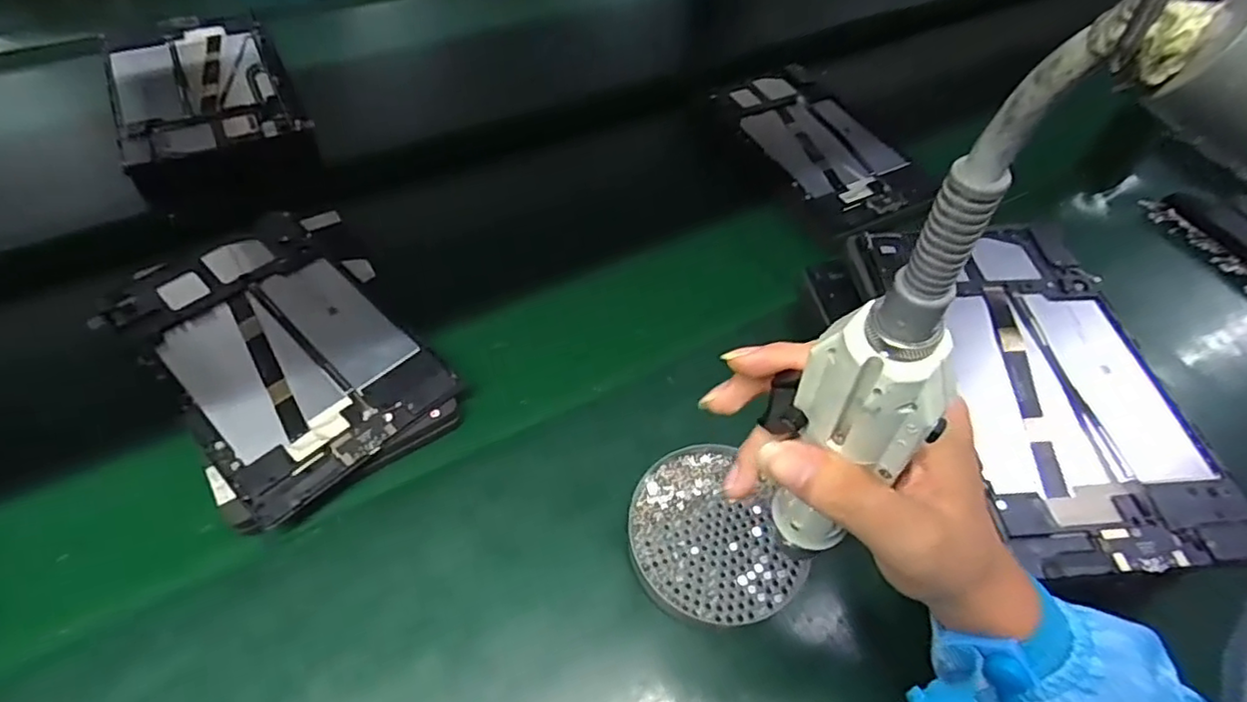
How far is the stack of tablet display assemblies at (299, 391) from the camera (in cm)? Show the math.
Opposite edges: (150, 265), (318, 505)
Physical size ≈ 21.5 cm
Apparent size = √((318 − 150)² + (505 − 265)²) = 293 px
Focal length ≈ 620 px
Distance from the camera = focal length × physical size / apparent size = 620 × 21.5 / 293 = 45.5 cm
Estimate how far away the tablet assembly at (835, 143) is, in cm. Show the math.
Opposite edges: (729, 84), (895, 223)
Physical size ≈ 22.9 cm
Apparent size = √((895 − 729)² + (223 − 84)²) = 217 px
Distance from the camera = focal length × physical size / apparent size = 620 × 22.9 / 217 = 65.4 cm
